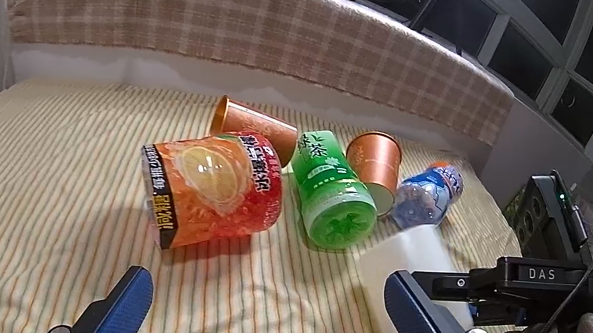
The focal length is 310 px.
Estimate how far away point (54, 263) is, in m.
0.189
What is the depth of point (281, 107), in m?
0.472
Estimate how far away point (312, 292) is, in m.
0.241
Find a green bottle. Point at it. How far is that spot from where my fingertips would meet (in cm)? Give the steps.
Where the fingertips would meet: pixel (264, 267), depth: about 13.1 cm
Green bottle: pixel (337, 208), depth: about 24.7 cm
Forward = object depth - fingertip depth = 24.7 - 13.1 = 11.6 cm
Right of the fingertips: about 6.0 cm
Down from the fingertips: about -1.7 cm
Distance = sqrt(forward^2 + right^2 + down^2) = sqrt(11.6^2 + 6.0^2 + (-1.7)^2) = 13.2 cm
